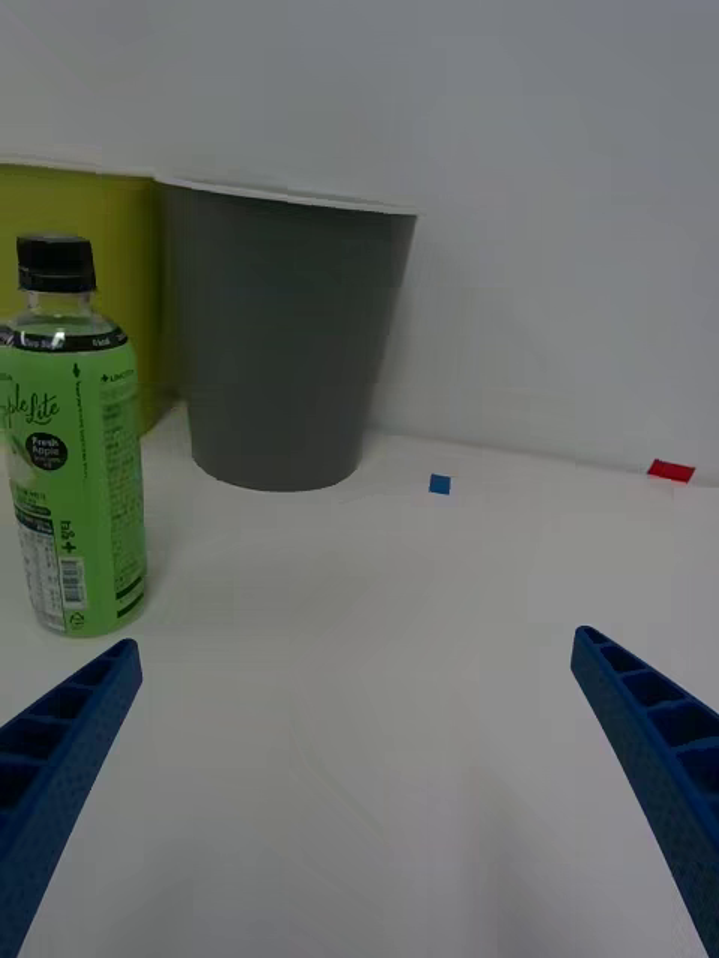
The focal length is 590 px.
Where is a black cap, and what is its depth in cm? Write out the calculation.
Location: (41, 264)
Edge pixels: (56, 235), (56, 291)
Size in the image = 291 - 235 = 56 px
Actual size ≈ 2.3 cm
Distance from the camera = focal length · actual size / size in the image = 590 · 2.3 / 56 = 24.2 cm
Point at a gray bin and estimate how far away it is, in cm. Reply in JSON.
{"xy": [283, 334], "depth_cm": 42.7}
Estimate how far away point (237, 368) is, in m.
0.44
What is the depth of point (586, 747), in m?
0.30
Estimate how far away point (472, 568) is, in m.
0.44
